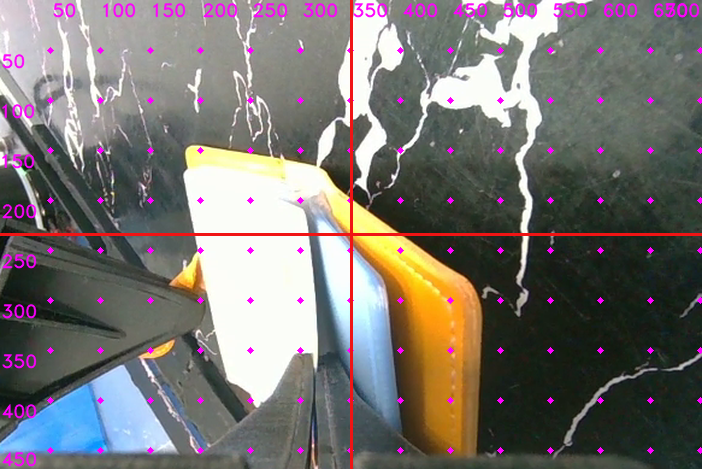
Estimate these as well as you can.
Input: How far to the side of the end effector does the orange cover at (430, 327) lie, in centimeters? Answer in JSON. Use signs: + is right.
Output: {"right_cm": 2.6}
